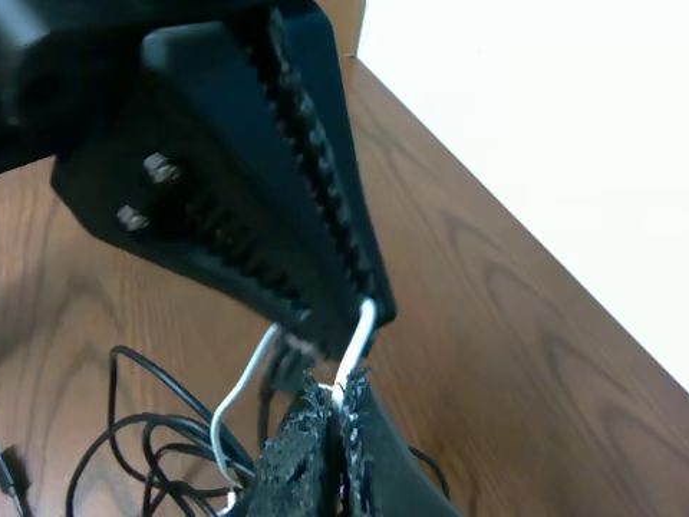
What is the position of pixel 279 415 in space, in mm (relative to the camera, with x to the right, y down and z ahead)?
(-59, 141, 414)

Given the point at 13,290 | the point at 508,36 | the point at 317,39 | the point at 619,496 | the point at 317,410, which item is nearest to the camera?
the point at 317,410

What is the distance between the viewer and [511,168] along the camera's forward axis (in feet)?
2.181

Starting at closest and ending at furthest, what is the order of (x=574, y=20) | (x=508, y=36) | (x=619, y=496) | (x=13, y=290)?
(x=619, y=496), (x=13, y=290), (x=574, y=20), (x=508, y=36)

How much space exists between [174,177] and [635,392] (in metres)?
0.541

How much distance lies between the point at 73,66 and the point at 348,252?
67mm

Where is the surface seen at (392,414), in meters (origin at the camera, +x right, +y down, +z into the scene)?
(0.044, 0.143, 0.432)

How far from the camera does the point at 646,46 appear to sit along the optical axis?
0.475 meters

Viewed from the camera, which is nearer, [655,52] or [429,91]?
[655,52]

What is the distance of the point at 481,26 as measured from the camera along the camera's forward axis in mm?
662

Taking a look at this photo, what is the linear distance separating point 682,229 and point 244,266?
1.690 ft

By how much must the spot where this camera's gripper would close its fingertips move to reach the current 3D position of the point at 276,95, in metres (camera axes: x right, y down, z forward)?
(-0.011, -0.072, 0.010)

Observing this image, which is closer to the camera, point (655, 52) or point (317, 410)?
point (317, 410)

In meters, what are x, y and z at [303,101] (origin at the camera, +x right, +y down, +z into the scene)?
(-0.009, -0.035, 0.104)

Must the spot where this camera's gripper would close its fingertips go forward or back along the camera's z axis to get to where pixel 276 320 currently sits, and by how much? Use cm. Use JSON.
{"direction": "forward", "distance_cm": 2.6}

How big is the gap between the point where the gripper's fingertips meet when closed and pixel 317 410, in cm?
1.4

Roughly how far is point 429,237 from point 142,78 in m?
0.551

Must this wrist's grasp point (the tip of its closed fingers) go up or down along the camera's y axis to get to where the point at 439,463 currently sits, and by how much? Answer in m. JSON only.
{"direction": "down", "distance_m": 0.143}

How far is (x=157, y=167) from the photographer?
97 mm

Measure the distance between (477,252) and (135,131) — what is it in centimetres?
55.7

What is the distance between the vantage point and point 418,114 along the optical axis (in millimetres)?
831

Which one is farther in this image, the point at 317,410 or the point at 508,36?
the point at 508,36

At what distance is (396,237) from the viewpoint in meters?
0.603

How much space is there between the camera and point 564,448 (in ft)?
1.434

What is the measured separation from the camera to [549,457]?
0.429 meters

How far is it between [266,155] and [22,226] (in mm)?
556

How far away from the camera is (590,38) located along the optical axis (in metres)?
0.524
